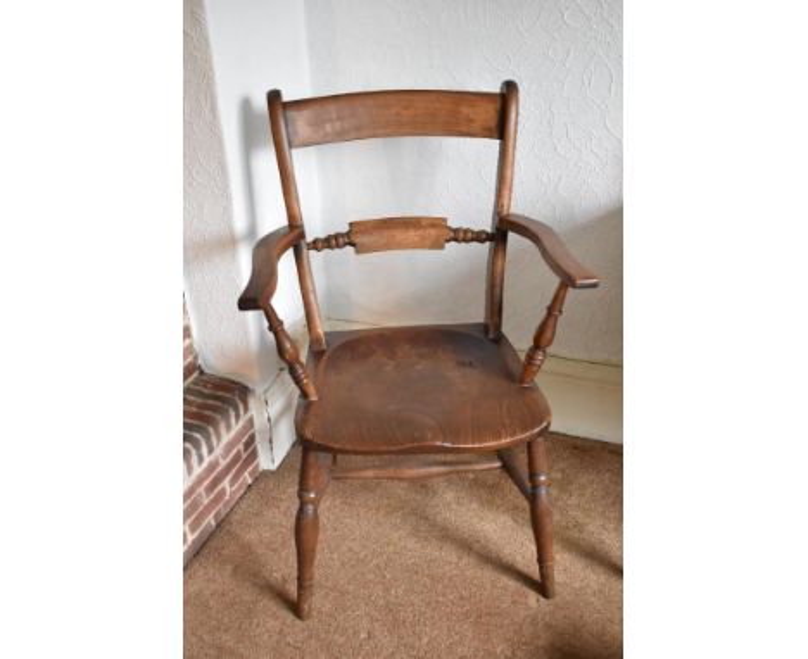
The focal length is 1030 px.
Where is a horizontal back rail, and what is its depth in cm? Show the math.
Location: (392, 116)
Endpoints: (287, 119), (501, 111)
Size in the image = √((501 - 287)² + (119 - 111)²) = 214 px
True size ≈ 37.5 cm
Distance = focal length · true size / size in the image = 1030 · 37.5 / 214 = 180.5 cm
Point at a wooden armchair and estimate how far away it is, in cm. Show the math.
Location: (410, 361)
Endpoints: (389, 92), (544, 594)
Size in the image = √((544 - 389)² + (594 - 92)²) = 525 px
True size ≈ 89.1 cm
Distance = focal length · true size / size in the image = 1030 · 89.1 / 525 = 174.8 cm
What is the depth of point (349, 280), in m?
2.252
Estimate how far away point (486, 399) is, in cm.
167.8
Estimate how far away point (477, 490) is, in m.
2.067
